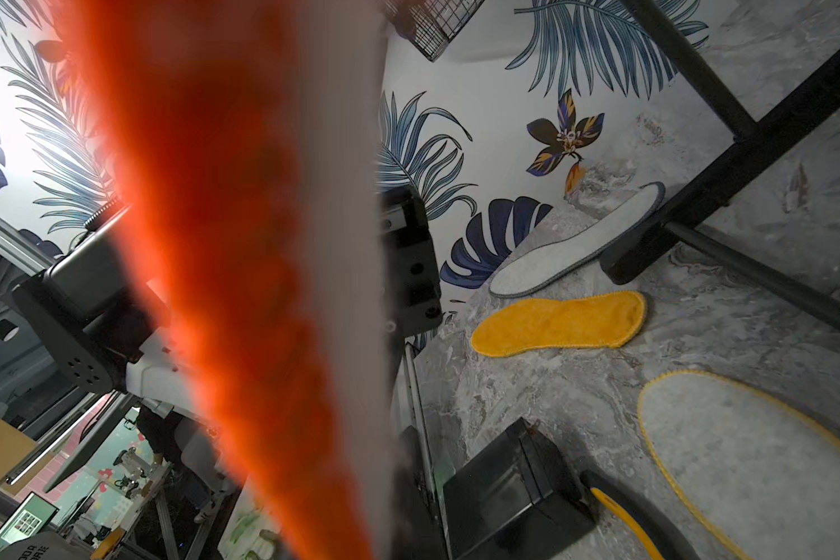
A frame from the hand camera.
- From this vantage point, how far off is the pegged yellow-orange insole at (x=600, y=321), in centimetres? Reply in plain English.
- The pegged yellow-orange insole at (x=600, y=321) lies at roughly 36.8 cm from the camera.
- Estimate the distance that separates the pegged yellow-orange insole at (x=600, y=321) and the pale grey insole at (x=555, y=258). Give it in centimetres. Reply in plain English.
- The actual distance between the pegged yellow-orange insole at (x=600, y=321) and the pale grey insole at (x=555, y=258) is close to 14.4 cm.
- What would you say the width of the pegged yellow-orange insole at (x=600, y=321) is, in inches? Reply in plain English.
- The true width of the pegged yellow-orange insole at (x=600, y=321) is 2.2 in.
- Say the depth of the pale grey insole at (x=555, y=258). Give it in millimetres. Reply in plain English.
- The pale grey insole at (x=555, y=258) sits 498 mm from the camera.
